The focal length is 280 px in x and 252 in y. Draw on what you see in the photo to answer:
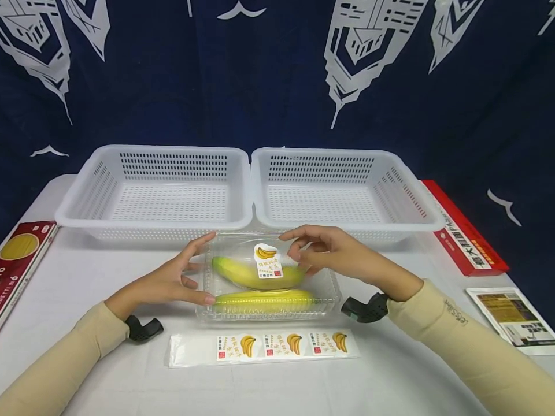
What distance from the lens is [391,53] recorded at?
50.7 cm

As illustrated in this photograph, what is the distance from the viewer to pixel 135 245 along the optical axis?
528 mm

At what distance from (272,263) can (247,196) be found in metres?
0.16

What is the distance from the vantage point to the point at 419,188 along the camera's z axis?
2.061 ft

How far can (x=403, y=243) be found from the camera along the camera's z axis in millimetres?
630

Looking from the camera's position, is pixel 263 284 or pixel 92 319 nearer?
pixel 92 319

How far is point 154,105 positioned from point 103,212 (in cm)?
27.8

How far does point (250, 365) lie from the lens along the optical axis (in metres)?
0.40

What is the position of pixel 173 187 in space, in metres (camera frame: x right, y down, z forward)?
(-0.254, -0.056, 0.648)

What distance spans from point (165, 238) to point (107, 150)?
27.1 centimetres

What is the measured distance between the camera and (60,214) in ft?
1.40

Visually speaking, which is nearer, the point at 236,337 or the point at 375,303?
the point at 375,303

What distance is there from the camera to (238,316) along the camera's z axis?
0.40 metres

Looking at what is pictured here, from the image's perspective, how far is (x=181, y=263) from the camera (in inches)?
16.13

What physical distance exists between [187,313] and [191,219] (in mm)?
227

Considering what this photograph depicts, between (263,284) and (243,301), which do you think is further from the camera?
(263,284)

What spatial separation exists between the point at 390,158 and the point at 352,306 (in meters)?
0.44

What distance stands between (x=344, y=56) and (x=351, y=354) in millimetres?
548

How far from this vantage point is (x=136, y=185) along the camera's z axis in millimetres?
633

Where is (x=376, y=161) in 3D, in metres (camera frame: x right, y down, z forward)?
(0.235, -0.124, 0.709)

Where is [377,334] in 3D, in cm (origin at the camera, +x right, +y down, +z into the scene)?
(16.1, 23.0, 48.0)
